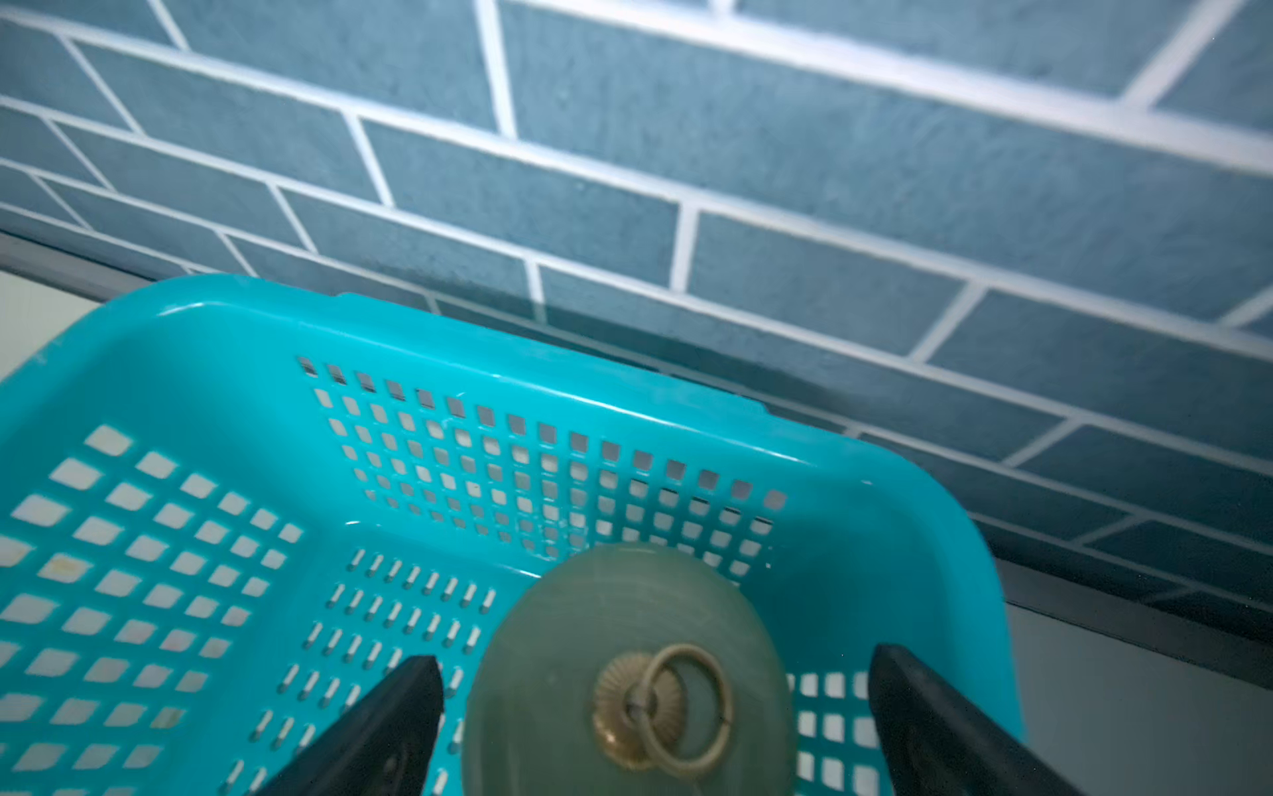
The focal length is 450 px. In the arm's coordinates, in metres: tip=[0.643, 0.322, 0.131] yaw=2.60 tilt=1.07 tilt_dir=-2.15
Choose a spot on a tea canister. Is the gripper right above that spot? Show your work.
Tea canister: at (619, 614)
Spot straight below the gripper: (638, 670)
Gap right in the picture ≈ -0.004 m
Gap up in the picture ≈ 0.013 m
Picture right, in the arm's axes = (cos(yaw), sin(yaw)) = (cos(2.60), sin(2.60)) = (-0.857, 0.516)
Picture up, in the arm's axes = (-sin(yaw), cos(yaw)) = (-0.516, -0.857)
Move = gap right × picture right + gap up × picture up = -0.004 × (-0.857, 0.516) + 0.013 × (-0.516, -0.857) = (-0.003, -0.013) m
New position = tip + move = (0.643, 0.322) + (-0.003, -0.013) = (0.640, 0.309) m
Distance to move = √((-0.003)² + (-0.013)²) = 0.013 m
Lined up (within 0.02 m)? 0.013 < 0.02, so yes
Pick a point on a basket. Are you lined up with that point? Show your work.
Basket: at (206, 330)
Spot straight below the gripper: (638, 670)
Gap right in the picture ≈ -0.139 m
Gap up in the picture ≈ 0.086 m
Picture right, in the arm's axes = (cos(yaw), sin(yaw)) = (cos(2.60), sin(2.60)) = (-0.857, 0.516)
Picture up, in the arm's axes = (-sin(yaw), cos(yaw)) = (-0.516, -0.857)
Move = gap right × picture right + gap up × picture up = -0.139 × (-0.857, 0.516) + 0.086 × (-0.516, -0.857) = (0.075, -0.145) m
New position = tip + move = (0.643, 0.322) + (0.075, -0.145) = (0.718, 0.177) m
Distance to move = √(0.075² + (-0.145)²) = 0.163 m
Lined up (within 0.02 m)? 0.163 ≥ 0.02, so no
